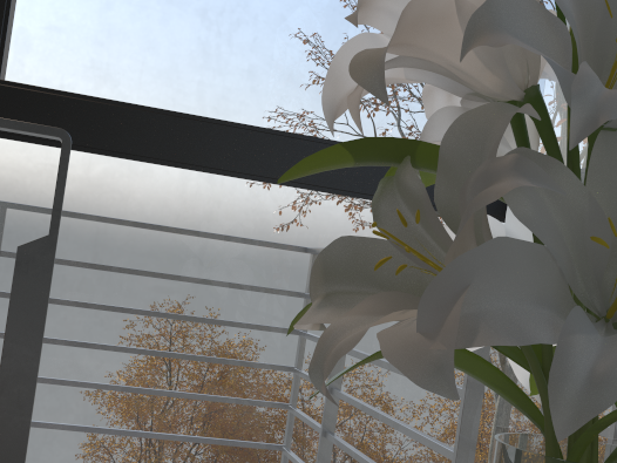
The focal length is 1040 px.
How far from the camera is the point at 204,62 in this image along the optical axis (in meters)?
4.22

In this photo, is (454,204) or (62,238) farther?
(62,238)

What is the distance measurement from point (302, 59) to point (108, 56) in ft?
2.66

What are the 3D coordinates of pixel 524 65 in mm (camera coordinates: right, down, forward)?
(143, -110, 684)

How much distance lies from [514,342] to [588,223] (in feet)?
0.35

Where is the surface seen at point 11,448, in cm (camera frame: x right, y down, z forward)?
(-41, 30, 143)

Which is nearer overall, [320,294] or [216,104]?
[320,294]

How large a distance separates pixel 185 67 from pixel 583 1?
3762 millimetres

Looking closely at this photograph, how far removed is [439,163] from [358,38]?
14 centimetres

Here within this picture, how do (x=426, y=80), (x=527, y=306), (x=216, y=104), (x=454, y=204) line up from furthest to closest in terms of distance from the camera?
1. (x=216, y=104)
2. (x=426, y=80)
3. (x=454, y=204)
4. (x=527, y=306)

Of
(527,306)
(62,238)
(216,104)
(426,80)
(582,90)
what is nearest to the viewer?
(582,90)

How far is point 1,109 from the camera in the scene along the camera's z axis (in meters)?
1.73

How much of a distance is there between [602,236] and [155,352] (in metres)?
7.31

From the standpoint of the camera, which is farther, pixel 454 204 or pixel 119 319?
pixel 119 319

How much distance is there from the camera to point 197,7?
14.1 ft

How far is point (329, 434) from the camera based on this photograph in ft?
24.2

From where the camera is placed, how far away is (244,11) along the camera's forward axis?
14.4 feet

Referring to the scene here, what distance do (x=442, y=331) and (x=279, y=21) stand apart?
157 inches

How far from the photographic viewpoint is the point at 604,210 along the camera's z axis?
0.61 metres

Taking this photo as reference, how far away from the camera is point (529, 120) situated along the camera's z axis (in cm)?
79

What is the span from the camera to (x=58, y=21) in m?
4.11

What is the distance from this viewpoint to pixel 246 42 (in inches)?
174

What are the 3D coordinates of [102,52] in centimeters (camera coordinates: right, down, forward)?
(-80, -70, 413)
